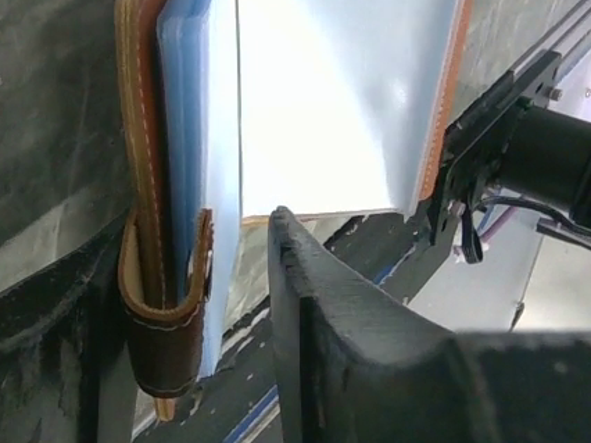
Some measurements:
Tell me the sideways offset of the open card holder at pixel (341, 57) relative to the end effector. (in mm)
right 35 mm
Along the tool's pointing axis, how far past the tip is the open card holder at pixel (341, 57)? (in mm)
approximately 42 mm
